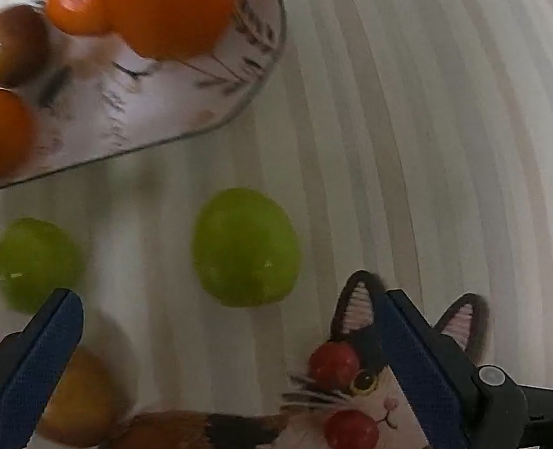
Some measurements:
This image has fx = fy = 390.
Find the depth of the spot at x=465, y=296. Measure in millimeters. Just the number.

209

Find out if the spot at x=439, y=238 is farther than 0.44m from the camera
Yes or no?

no

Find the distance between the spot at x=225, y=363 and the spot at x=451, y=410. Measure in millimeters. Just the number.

169

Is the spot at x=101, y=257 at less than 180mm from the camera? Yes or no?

no

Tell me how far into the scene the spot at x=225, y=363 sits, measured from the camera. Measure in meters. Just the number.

0.220

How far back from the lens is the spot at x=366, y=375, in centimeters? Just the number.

21.0

